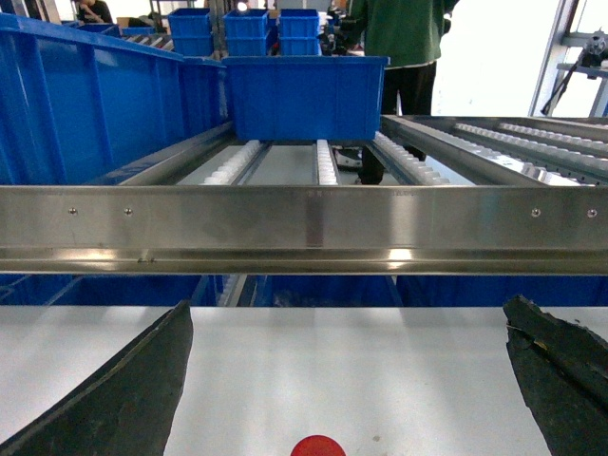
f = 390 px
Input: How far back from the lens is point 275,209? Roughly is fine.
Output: 15 inches.
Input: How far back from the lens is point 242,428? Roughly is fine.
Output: 13 inches.
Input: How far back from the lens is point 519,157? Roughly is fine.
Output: 35 inches.
